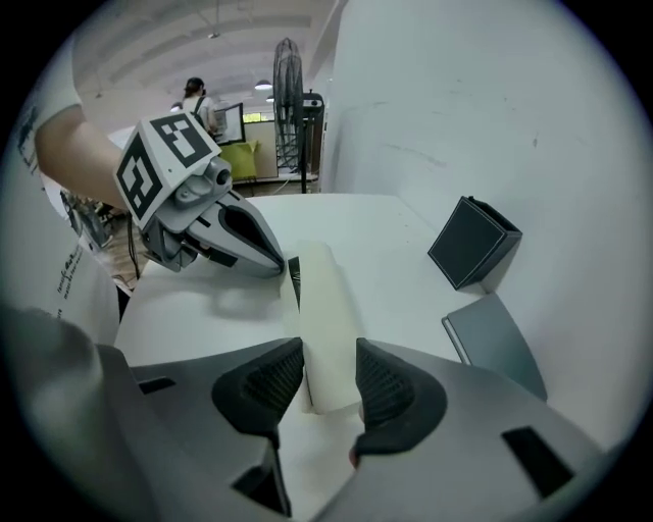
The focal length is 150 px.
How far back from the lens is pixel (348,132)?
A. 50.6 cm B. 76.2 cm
B. 76.2 cm

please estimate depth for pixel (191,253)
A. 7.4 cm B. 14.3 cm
B. 14.3 cm

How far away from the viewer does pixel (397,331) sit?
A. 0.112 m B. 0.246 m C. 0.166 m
C. 0.166 m

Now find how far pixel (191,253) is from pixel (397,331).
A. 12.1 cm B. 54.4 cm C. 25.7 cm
C. 25.7 cm

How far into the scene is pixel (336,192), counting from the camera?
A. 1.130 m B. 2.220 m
A. 1.130 m

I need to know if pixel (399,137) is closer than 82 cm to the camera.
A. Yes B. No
A. Yes

